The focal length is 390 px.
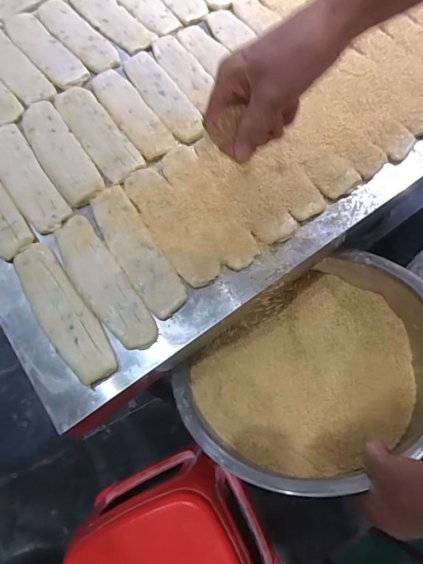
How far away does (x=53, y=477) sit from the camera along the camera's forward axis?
1.13 m

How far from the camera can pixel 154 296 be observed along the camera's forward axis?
45.1 centimetres

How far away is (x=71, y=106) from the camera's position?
21.85 inches

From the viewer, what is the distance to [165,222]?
48.0 cm

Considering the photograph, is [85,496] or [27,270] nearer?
[27,270]

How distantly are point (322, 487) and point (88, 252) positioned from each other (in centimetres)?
35.5

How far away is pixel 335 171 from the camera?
0.50m

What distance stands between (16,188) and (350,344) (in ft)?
1.61

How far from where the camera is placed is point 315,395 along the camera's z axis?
0.48 meters

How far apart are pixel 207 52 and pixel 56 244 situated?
14.82 inches

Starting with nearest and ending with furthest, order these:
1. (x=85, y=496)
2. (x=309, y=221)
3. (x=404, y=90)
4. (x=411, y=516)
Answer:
(x=411, y=516), (x=309, y=221), (x=404, y=90), (x=85, y=496)

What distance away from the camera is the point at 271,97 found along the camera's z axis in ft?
1.02

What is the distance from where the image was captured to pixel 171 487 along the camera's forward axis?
0.73m

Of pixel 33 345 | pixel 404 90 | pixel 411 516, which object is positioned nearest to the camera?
pixel 411 516

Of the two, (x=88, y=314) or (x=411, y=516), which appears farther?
(x=88, y=314)

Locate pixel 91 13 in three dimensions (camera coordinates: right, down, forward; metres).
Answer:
(-0.198, -0.443, 0.636)

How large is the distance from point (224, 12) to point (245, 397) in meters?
0.60

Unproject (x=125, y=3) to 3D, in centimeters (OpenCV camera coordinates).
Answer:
(-14.2, -46.2, 63.8)

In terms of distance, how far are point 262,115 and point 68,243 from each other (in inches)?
11.16

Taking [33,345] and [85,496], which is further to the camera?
[85,496]

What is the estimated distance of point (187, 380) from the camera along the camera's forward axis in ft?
1.60

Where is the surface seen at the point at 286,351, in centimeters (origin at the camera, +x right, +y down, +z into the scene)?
(10.5, 9.8, 54.4)

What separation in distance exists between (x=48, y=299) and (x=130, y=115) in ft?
0.94
